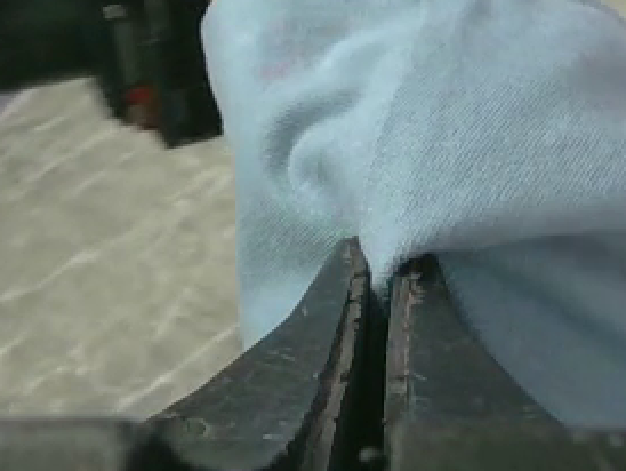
<question>Going by depth from the camera, is the spot at pixel column 279, row 129 the nearer one relative to the spot at pixel column 455, row 174? Write 1 for yes and 0 for no.</question>
<answer>0</answer>
<question>Going by depth from the camera, is the spot at pixel column 357, row 273 the nearer one relative to the spot at pixel column 581, row 33? Write 1 for yes and 0 for no.</question>
<answer>1</answer>
<question>Going by depth from the camera, is the spot at pixel column 94, row 378 the nearer one relative to the spot at pixel column 606, row 140? Write 1 for yes and 0 for no.</question>
<answer>0</answer>
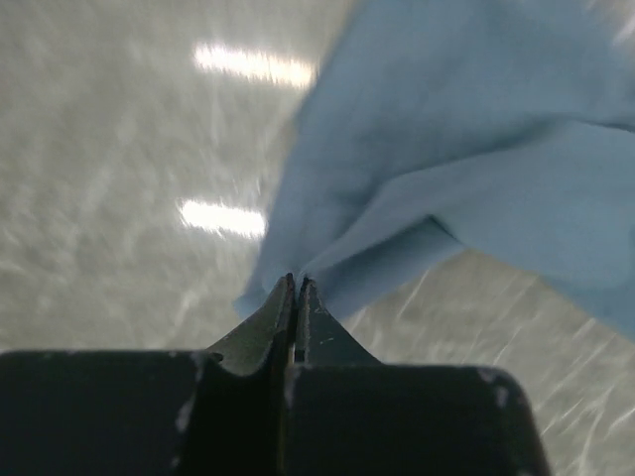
<question>Going by depth from the camera, is the spot at pixel column 77, row 254 the nearer one relative to the spot at pixel column 163, row 373? Write 1 for yes and 0 for no.</question>
<answer>0</answer>
<question>Going by depth from the camera, is the spot at pixel column 523, row 450 the nearer one relative to the spot at pixel column 203, row 202? Write 1 for yes and 0 for no.</question>
<answer>1</answer>
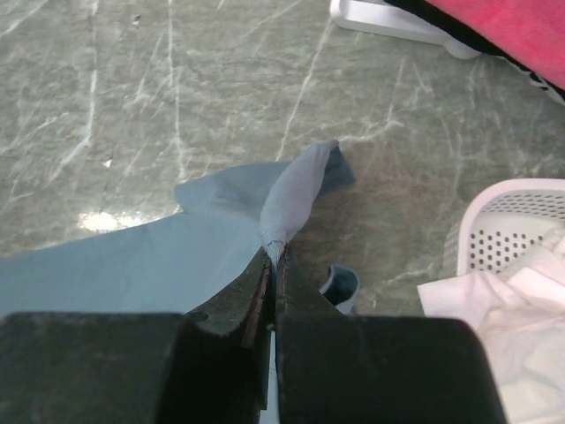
<question>Going by depth from the camera, is the spot at pixel column 516, row 287 the nearer one relative to the spot at pixel column 372, row 362? Write 1 for yes and 0 for no.</question>
<answer>0</answer>
<question>Going by depth from the camera, is the spot at pixel column 26, row 250 the nearer one relative to the spot at pixel column 216, row 299? Write 1 for yes and 0 for no.</question>
<answer>0</answer>
